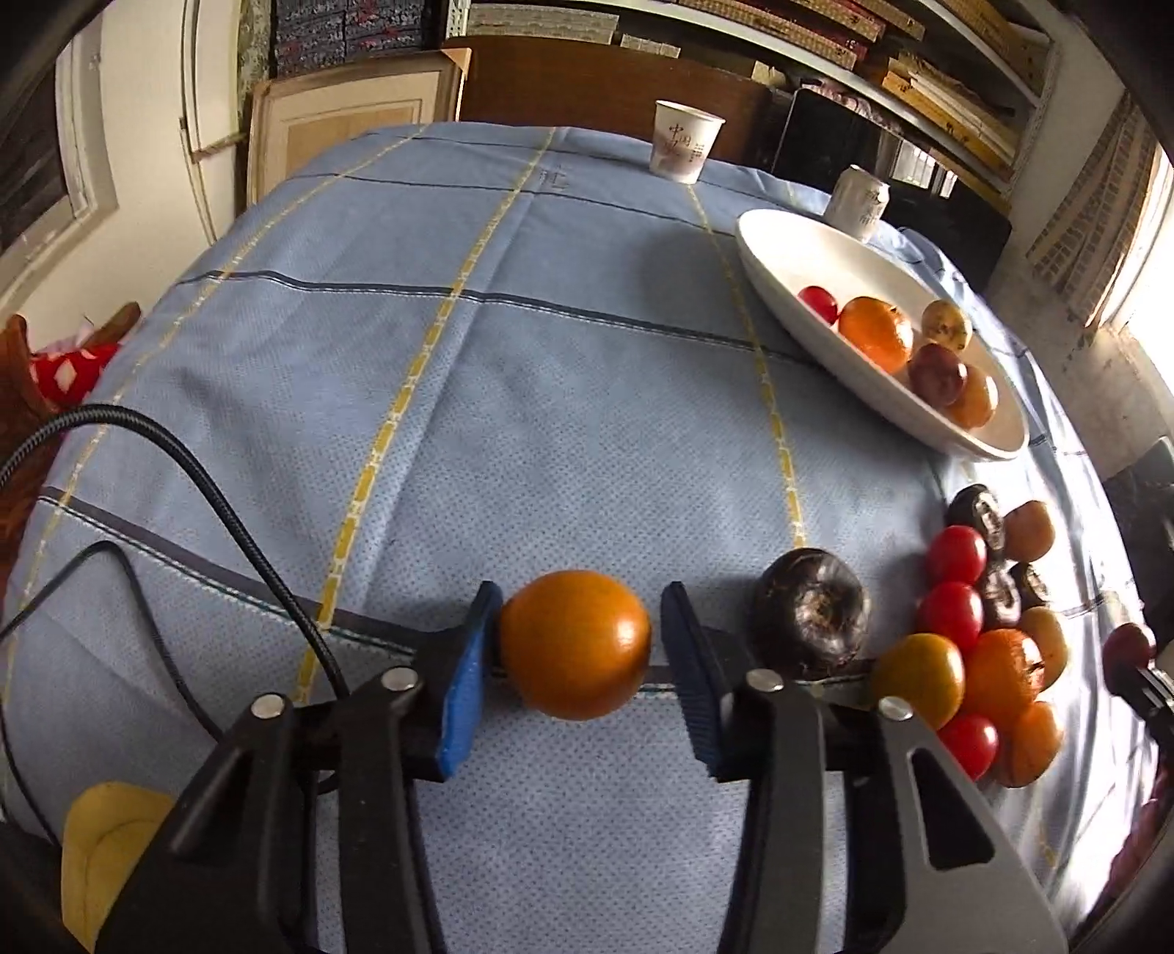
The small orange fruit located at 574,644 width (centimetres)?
Somewhere near 4cm.
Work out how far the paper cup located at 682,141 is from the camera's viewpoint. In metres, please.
Roughly 0.35m from the viewpoint.
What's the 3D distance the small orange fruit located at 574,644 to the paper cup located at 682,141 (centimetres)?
It's about 47cm.
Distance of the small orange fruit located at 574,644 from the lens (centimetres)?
9cm.
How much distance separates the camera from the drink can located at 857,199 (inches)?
It's 15in away.
